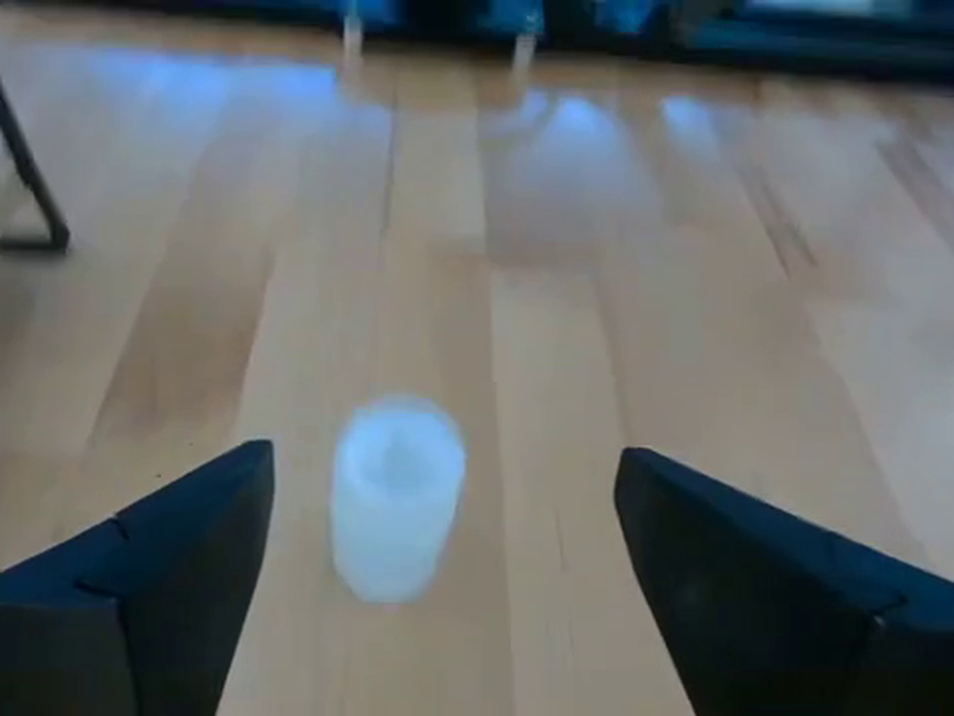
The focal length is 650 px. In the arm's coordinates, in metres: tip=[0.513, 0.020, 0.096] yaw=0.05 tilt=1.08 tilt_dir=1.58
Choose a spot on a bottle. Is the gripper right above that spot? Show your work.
Bottle: pixel (394, 496)
Spot straight below the gripper: (400, 659)
Gap right in the picture: about -0.006 m
Gap up in the picture: about 0.020 m
Picture right, in the arm's axes = (cos(yaw), sin(yaw)) = (cos(0.05), sin(0.05)) = (0.999, 0.050)
Picture up, in the arm's axes = (-sin(yaw), cos(yaw)) = (-0.050, 0.999)
Move = gap right * picture right + gap up * picture up = -0.006 * (0.999, 0.050) + 0.020 * (-0.050, 0.999) = (-0.007, 0.020) m
Goal = tip + move = (0.513, 0.020) + (-0.007, 0.020) = (0.506, 0.040) m
Distance to move = sqrt((-0.007)^2 + 0.020^2) = 0.021 m
Lined up (within 0.02 m)? 0.021 >= 0.02, so no
